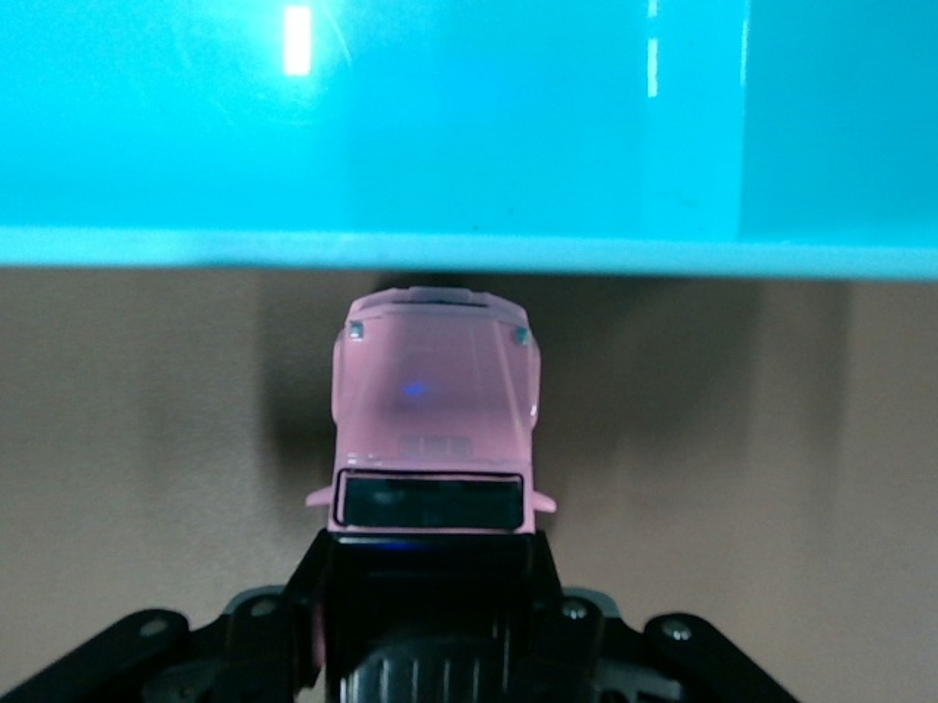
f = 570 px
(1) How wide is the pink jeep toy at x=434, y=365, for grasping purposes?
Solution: 4.9 centimetres, roughly.
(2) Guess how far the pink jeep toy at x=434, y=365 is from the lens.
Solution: I'd say 13.5 centimetres.
